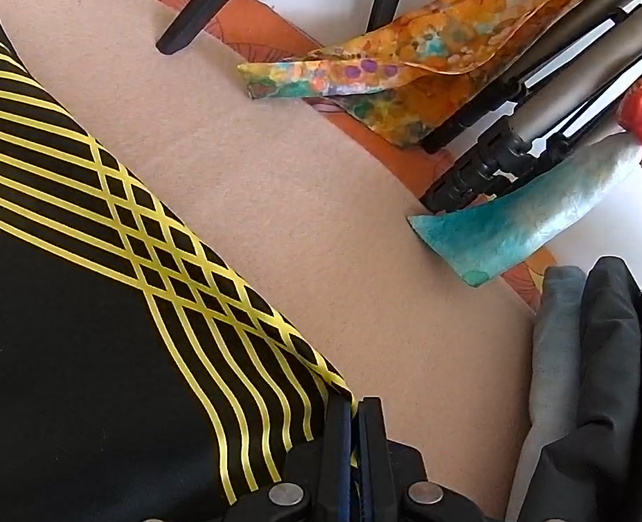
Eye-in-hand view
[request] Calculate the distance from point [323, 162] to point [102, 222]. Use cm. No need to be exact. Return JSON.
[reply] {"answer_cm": 11}
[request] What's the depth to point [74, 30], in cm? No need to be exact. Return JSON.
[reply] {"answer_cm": 17}
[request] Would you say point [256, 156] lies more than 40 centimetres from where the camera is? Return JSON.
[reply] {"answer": false}
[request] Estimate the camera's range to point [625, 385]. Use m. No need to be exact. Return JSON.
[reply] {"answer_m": 0.14}
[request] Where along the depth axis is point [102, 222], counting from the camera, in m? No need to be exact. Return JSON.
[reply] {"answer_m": 0.12}
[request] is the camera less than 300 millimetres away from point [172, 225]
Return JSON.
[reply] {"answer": true}
